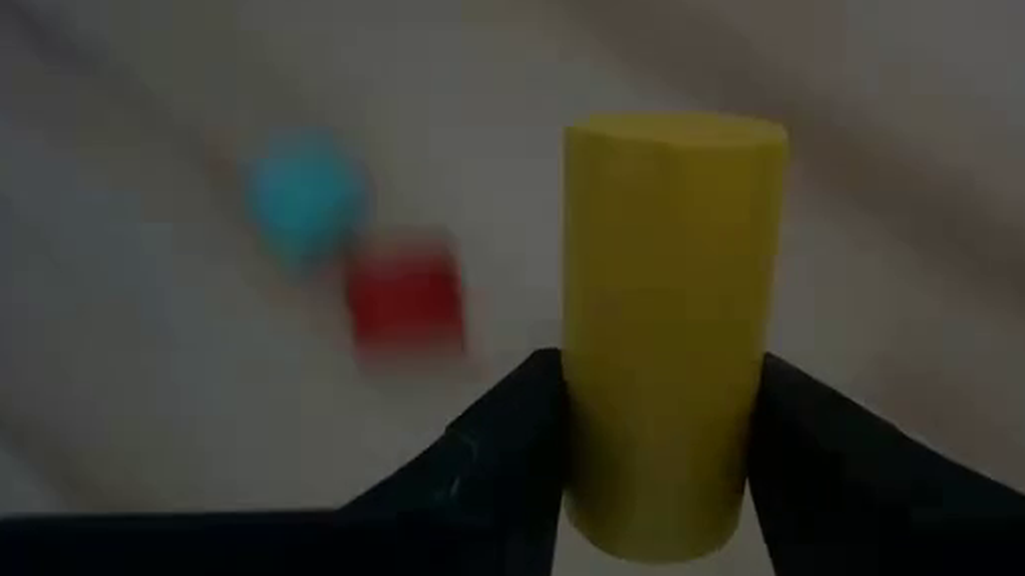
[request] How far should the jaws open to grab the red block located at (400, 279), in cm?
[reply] roughly 3.6 centimetres
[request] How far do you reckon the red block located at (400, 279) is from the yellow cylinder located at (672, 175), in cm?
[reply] roughly 15.5 centimetres
